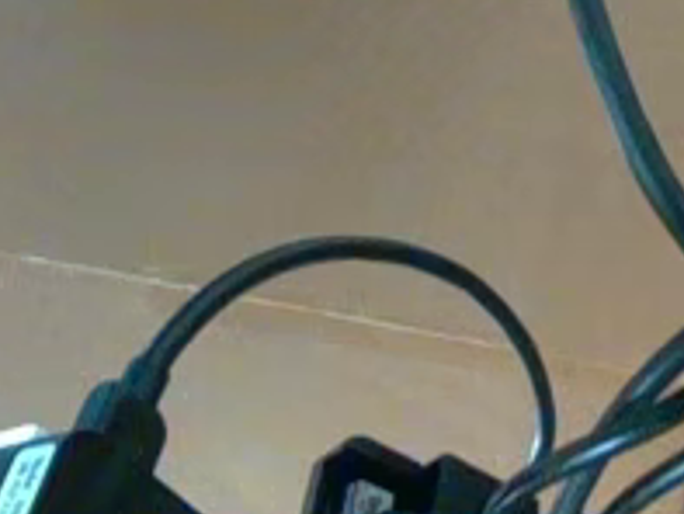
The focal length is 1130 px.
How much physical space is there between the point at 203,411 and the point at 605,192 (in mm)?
377

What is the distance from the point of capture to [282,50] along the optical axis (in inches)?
36.85

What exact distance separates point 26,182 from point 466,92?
1.178ft

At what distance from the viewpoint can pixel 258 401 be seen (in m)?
0.942

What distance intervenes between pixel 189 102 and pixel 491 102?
0.792 ft

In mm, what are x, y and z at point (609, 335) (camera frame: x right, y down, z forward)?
(224, 65, 921)

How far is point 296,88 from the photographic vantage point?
935 mm

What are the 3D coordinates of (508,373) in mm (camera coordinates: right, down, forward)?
(140, 97, 927)

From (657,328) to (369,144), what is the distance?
0.282 meters

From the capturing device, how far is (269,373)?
3.090 feet

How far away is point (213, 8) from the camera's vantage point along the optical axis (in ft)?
3.085

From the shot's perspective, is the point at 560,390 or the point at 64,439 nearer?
the point at 64,439

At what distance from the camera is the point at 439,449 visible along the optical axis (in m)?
0.931

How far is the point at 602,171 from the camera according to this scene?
3.013ft

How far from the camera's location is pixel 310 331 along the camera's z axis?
3.080 feet
